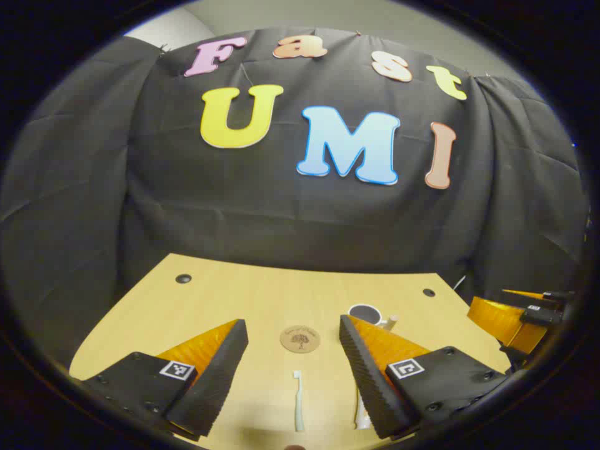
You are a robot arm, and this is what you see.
The camera sees the round brown coaster at x=299, y=340 at a depth of thirty-six centimetres.
The depth at the white cup at x=365, y=313 is thirty-eight centimetres.
The surface at x=154, y=305 lies at roughly thirty-four centimetres from the camera.
Of the surface at x=139, y=191 and the surface at x=435, y=335, the one in front from the camera's view is the surface at x=435, y=335.
